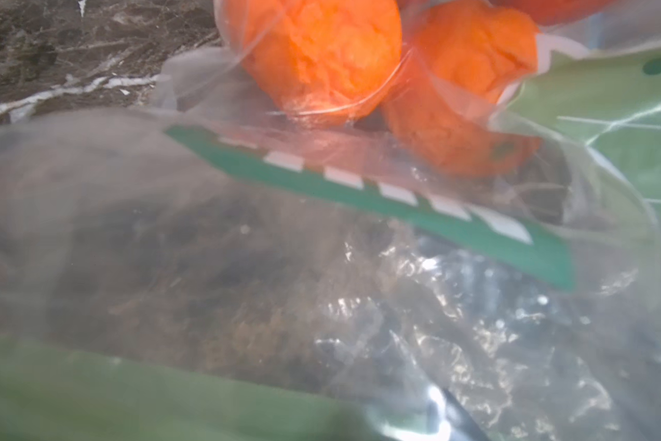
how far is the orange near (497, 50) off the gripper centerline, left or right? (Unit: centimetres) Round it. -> 6 to the right
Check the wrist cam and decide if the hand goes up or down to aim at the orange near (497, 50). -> up
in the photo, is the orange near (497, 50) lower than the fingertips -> no
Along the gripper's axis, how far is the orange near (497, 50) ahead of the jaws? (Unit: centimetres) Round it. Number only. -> 7
